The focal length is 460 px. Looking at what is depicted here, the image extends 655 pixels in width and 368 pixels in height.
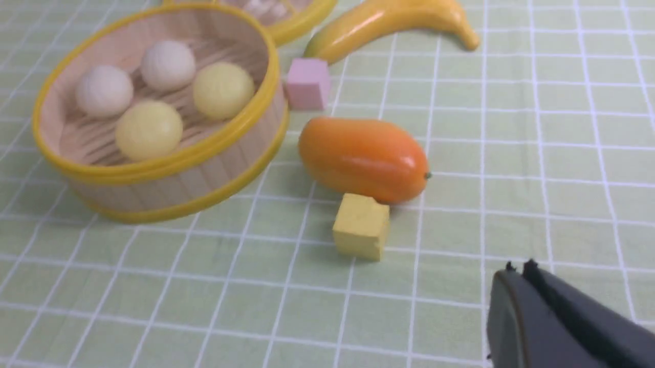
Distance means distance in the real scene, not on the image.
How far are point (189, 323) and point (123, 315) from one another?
0.058m

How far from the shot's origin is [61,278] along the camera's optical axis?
39.5 centimetres

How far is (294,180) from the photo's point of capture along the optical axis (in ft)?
1.338

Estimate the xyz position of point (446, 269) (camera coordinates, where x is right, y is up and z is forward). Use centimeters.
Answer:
(7.8, -5.5, 33.1)

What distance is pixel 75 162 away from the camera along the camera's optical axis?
1.413ft

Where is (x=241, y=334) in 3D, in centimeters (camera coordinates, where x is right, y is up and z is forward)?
(-6.8, -10.1, 33.2)

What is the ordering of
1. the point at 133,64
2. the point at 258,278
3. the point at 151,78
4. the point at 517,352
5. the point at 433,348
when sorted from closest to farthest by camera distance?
the point at 517,352 → the point at 433,348 → the point at 258,278 → the point at 151,78 → the point at 133,64

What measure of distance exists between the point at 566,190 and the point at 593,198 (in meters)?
0.019

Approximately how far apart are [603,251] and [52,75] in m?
0.499

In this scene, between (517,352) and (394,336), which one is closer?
(517,352)

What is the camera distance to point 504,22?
475 mm

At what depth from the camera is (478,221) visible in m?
0.350

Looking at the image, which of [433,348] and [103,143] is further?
[103,143]

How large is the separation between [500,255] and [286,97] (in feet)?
0.797

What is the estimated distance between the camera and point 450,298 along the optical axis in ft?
1.043

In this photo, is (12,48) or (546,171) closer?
(546,171)

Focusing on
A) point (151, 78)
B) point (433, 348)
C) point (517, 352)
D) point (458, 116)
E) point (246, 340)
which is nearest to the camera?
point (517, 352)

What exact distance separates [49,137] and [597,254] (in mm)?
468

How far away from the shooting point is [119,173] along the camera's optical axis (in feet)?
1.160

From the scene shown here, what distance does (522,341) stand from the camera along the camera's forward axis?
75 mm

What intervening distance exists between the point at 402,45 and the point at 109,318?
37.3 cm

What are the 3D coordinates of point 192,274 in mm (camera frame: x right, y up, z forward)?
(-115, -66, 370)

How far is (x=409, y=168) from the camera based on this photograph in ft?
1.118
